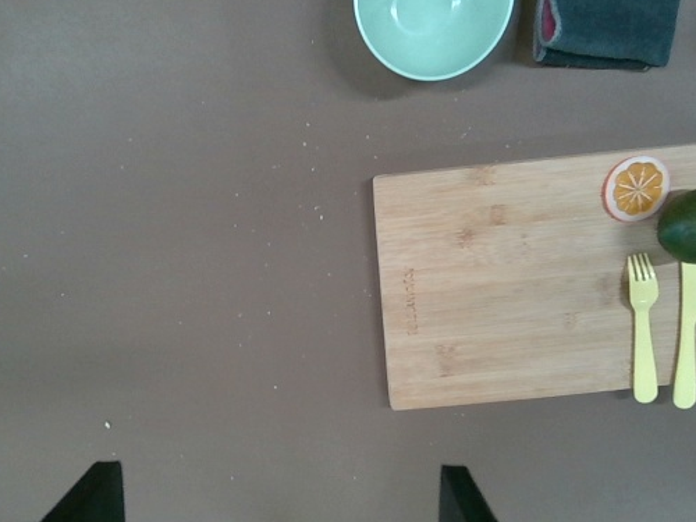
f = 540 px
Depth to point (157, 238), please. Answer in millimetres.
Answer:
504 mm.
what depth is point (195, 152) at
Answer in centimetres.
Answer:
48.4 cm.
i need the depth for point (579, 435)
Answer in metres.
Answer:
0.576 m.
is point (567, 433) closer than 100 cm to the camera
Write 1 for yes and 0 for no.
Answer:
1
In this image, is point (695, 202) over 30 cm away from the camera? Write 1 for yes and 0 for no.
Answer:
1
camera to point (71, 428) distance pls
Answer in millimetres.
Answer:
556 mm.
